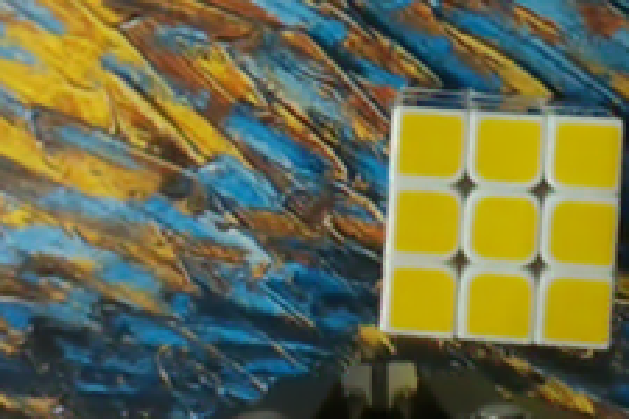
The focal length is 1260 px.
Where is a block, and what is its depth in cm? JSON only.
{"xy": [496, 314], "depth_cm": 33.6}
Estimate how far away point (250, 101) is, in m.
0.345
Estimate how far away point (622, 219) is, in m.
0.347
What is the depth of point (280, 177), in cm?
34.6
